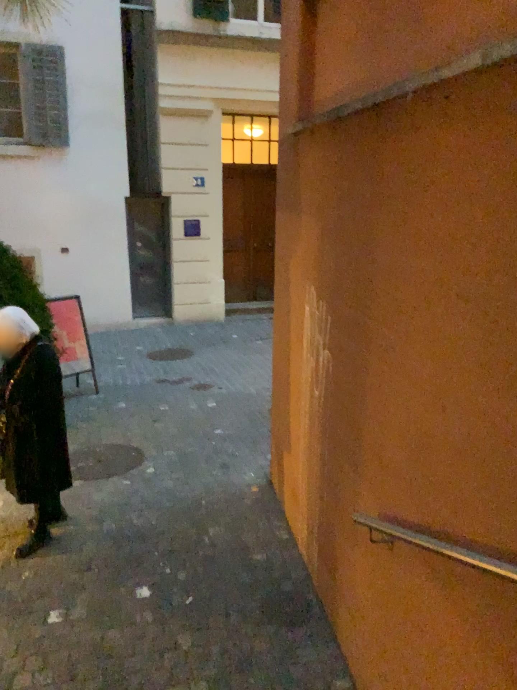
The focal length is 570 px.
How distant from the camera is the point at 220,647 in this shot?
110 inches

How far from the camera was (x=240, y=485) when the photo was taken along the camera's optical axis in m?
4.34

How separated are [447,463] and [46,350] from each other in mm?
2616

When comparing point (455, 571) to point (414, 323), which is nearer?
point (455, 571)

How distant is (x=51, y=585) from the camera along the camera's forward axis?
322 cm

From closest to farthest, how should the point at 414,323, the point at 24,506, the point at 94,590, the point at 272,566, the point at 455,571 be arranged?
the point at 455,571 < the point at 414,323 < the point at 94,590 < the point at 272,566 < the point at 24,506

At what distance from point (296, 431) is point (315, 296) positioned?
0.94 metres

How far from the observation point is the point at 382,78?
2266 millimetres

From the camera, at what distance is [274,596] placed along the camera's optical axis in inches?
124

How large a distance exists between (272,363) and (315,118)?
1737 mm

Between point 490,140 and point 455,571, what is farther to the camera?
point 455,571

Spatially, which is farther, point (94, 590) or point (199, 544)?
point (199, 544)

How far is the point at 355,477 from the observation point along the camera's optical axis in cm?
247

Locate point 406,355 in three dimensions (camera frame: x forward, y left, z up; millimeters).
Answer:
(1950, -507, -62)

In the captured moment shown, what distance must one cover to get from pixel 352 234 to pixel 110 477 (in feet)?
9.67

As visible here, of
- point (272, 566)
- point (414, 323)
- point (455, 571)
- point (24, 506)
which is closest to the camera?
point (455, 571)

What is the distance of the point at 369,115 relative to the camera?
2.19 m

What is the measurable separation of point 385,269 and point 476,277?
1.97 feet

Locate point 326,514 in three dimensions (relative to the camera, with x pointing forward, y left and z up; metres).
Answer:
(2.96, -0.35, -0.91)

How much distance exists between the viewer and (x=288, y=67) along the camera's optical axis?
140 inches

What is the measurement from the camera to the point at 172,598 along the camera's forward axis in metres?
3.12

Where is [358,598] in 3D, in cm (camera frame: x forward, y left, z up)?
(249, -44, -113)

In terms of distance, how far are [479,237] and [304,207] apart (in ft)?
5.82
